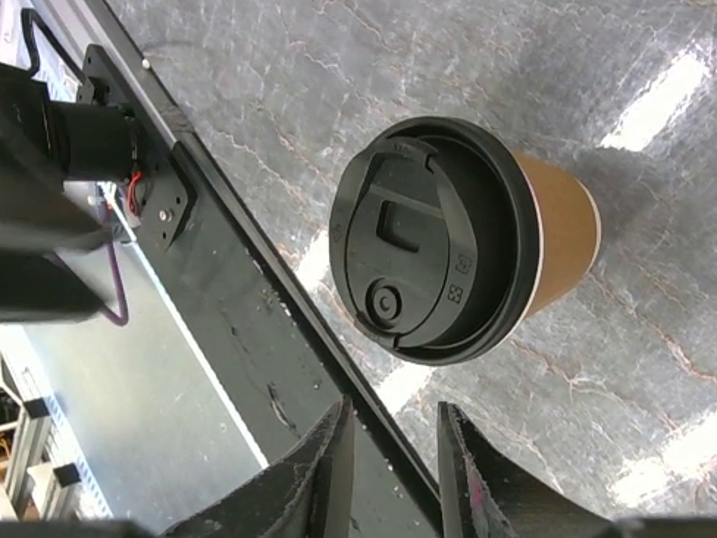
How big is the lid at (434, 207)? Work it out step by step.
Real size ≈ 8.5 cm
Edge pixels: (434, 118), (434, 363)
Size in the image = 363 − 118 = 245 px
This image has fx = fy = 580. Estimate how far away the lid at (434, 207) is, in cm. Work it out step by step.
Depth = focal length × real size ÷ size in the image = 580 × 8.5 ÷ 245 = 20.1 cm
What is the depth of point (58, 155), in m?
0.436
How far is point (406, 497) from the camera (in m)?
0.377
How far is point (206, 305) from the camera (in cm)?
48.3
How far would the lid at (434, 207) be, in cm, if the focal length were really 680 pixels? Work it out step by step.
Depth = focal length × real size ÷ size in the image = 680 × 8.5 ÷ 245 = 23.6 cm
